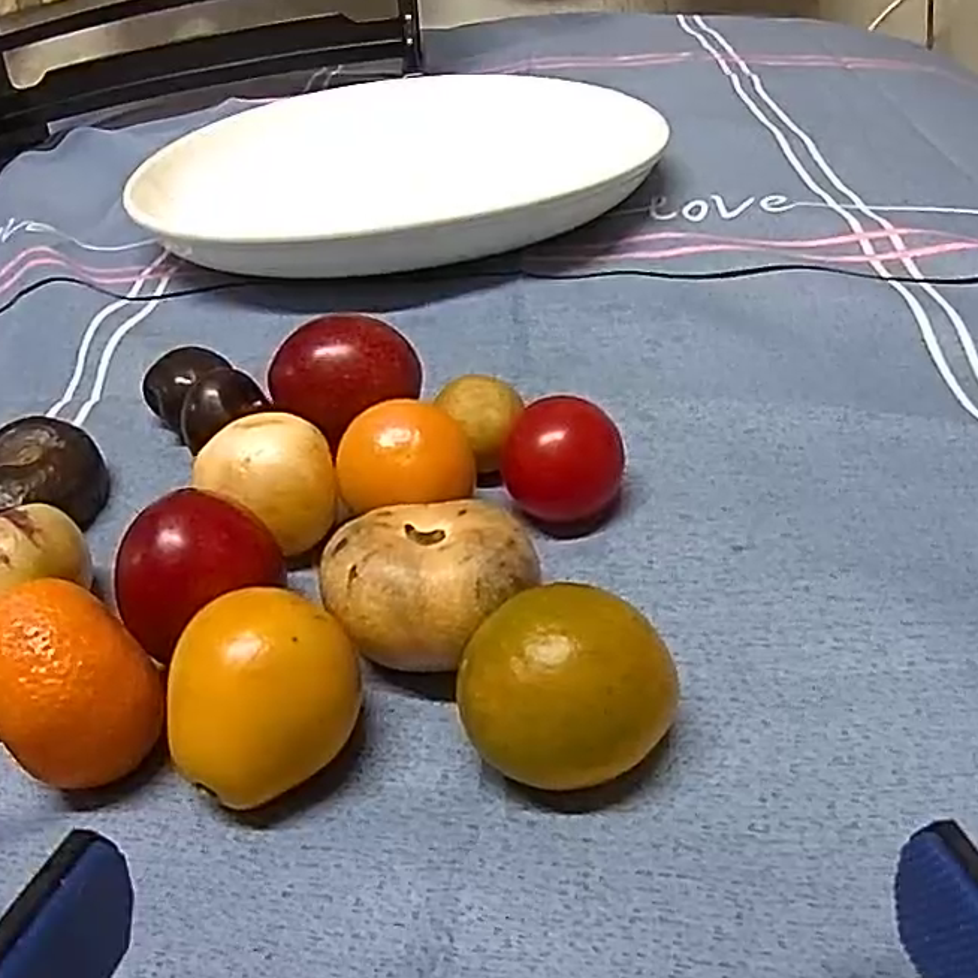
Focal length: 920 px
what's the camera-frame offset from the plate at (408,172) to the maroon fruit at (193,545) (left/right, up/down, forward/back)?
left 13 mm / down 197 mm / back 249 mm

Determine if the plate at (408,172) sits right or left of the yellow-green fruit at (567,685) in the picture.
left

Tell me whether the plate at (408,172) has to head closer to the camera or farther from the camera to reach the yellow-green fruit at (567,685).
closer

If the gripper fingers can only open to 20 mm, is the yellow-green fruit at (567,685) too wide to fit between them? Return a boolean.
true

